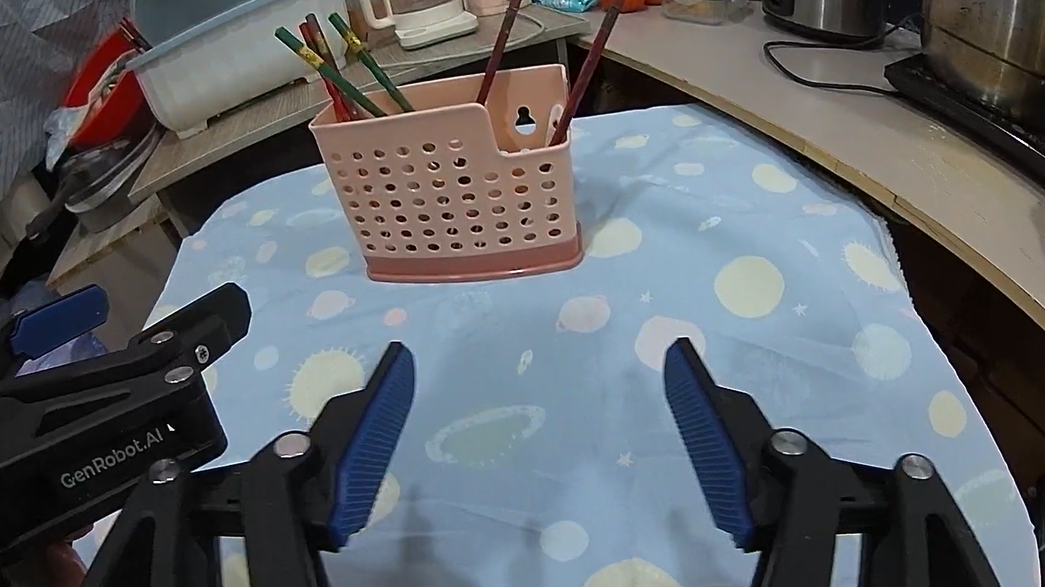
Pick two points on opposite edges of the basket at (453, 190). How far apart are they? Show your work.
Physical size ≈ 15.9 cm
Edge pixels: (434, 80), (461, 280)
Size in pixels = √((461 − 434)² + (280 − 80)²) = 202 px
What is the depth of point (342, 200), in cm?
34.7
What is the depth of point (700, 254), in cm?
35.8
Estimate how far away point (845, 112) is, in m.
0.457
